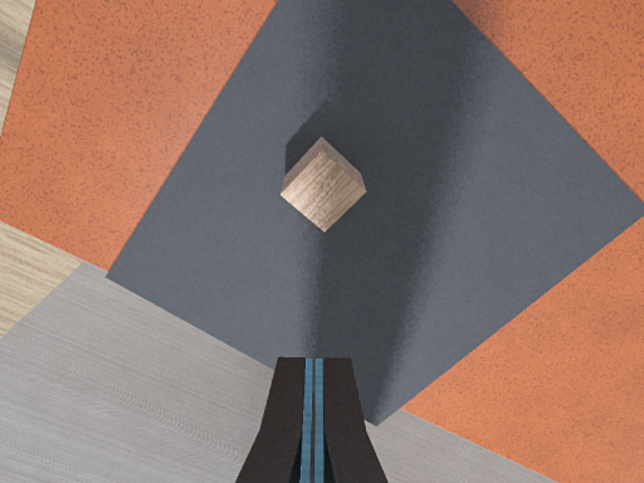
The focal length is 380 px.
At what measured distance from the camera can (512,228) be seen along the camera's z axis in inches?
13.60

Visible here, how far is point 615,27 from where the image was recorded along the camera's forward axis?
276 millimetres

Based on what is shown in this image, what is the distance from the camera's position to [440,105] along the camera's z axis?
29.7cm

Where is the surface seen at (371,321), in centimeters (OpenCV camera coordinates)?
(5.1, 8.2, 39.3)

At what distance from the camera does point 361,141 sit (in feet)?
1.015

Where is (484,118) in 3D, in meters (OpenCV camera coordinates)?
(0.128, -0.096, 0.302)

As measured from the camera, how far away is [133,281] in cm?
36.9

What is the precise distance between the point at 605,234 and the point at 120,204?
0.435 m

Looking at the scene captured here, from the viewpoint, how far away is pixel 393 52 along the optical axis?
280 mm

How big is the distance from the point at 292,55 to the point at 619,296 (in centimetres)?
38.5

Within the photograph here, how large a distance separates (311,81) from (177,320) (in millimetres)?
654

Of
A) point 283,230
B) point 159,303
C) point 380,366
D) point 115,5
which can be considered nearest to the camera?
point 115,5

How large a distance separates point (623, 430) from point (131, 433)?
2.196ft

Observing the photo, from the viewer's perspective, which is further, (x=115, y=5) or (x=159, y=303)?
(x=159, y=303)

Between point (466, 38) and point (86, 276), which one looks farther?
point (86, 276)

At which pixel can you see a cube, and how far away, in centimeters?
(322, 185), 27.9 centimeters

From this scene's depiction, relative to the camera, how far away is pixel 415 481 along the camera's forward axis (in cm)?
82.4

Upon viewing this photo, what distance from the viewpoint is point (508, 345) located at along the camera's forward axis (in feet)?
1.352
